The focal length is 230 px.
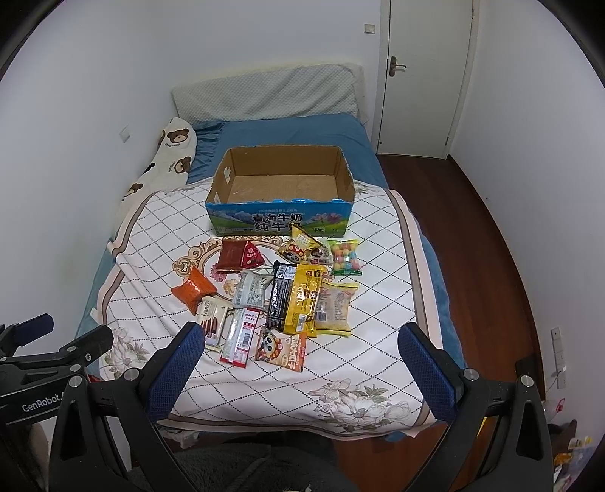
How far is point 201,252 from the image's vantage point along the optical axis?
0.492 metres

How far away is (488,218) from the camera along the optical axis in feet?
4.810

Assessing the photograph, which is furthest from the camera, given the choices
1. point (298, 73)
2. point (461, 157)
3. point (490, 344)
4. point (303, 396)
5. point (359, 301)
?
point (461, 157)

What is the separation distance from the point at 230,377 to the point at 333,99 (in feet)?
5.841

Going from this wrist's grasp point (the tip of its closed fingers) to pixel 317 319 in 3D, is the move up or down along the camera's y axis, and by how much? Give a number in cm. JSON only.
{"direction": "down", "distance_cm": 8.6}

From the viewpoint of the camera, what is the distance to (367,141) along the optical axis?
1.294 meters

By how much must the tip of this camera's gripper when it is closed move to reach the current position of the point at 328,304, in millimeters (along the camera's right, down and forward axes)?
(56, 57, 313)

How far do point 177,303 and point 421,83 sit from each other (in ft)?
6.853

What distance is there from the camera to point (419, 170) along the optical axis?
1786 mm

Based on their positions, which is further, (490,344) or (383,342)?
(490,344)

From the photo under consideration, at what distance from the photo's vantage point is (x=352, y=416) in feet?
1.081

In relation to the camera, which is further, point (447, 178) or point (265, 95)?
point (447, 178)

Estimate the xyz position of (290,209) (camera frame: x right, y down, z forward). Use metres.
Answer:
(-0.017, -0.093, 0.469)

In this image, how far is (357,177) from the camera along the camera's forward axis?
1.087 metres

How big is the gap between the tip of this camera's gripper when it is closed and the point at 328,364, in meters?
0.329

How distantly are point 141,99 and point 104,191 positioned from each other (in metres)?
0.686

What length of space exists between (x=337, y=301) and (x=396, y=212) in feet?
0.903

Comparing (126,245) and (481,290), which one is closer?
(126,245)

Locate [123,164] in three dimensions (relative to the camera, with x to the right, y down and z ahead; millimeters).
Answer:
(-997, -515, 980)

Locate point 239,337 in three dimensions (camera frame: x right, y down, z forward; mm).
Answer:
(-115, 158, 423)

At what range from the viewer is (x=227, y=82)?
1.309 m

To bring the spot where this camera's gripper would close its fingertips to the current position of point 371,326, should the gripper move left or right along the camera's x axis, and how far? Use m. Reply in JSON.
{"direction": "right", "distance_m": 0.137}

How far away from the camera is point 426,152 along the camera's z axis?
73.36 inches

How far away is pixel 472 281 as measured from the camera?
3.865 feet

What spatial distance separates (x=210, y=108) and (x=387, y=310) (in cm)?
180.2

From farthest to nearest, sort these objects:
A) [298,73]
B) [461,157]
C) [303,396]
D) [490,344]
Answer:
[461,157], [298,73], [490,344], [303,396]

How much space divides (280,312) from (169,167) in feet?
4.004
